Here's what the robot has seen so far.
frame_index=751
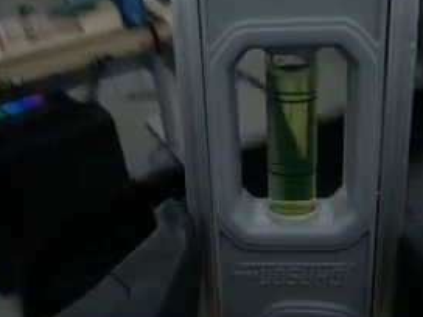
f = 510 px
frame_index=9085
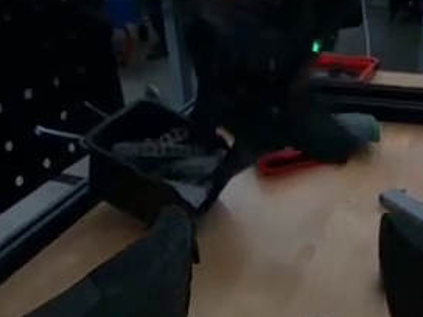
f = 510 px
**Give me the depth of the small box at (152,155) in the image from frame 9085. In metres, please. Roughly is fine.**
0.4 m

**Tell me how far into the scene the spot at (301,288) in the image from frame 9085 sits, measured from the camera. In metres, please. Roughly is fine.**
0.4 m

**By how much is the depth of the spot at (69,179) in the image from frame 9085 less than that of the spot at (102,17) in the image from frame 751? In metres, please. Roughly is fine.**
1.6 m

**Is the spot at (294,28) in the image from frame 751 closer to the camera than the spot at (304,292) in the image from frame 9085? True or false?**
True

